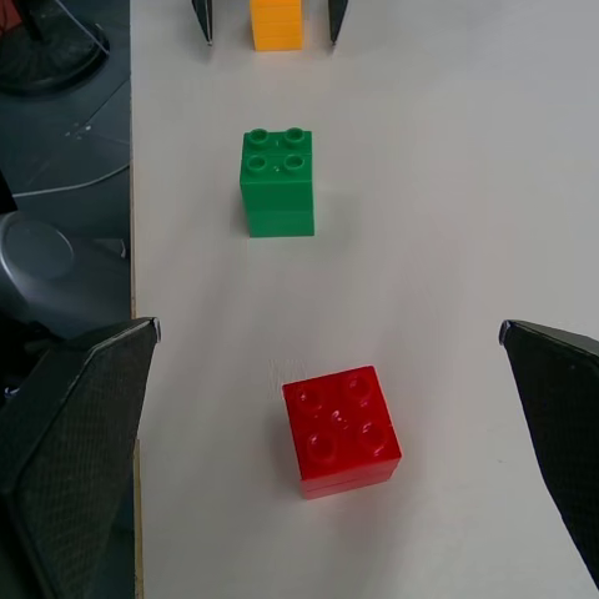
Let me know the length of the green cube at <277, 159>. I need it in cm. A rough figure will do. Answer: 4cm
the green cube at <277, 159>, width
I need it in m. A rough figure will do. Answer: 0.03m
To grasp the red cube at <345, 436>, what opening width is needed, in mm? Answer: 30mm
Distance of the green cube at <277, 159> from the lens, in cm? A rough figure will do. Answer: 21cm
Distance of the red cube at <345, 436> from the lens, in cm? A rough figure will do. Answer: 15cm
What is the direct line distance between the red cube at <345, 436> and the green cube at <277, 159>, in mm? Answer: 117mm
